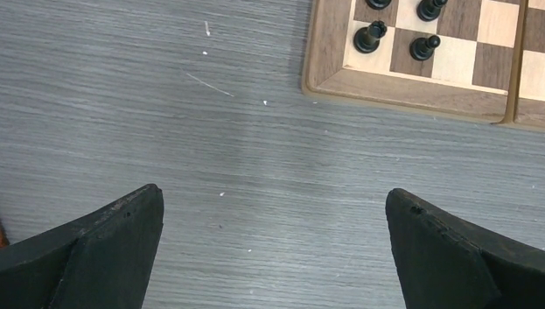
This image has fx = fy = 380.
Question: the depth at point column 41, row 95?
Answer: Roughly 26.4 centimetres.

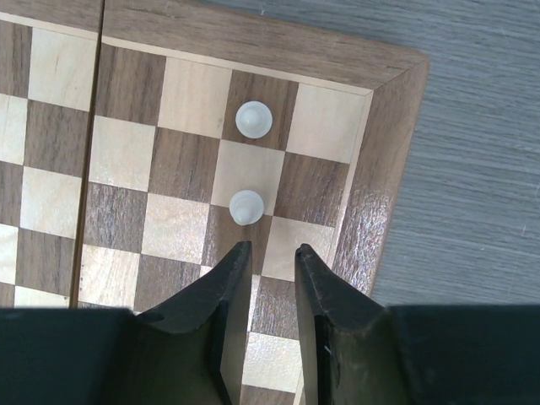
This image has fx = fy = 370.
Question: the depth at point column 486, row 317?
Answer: Roughly 3.3 centimetres.

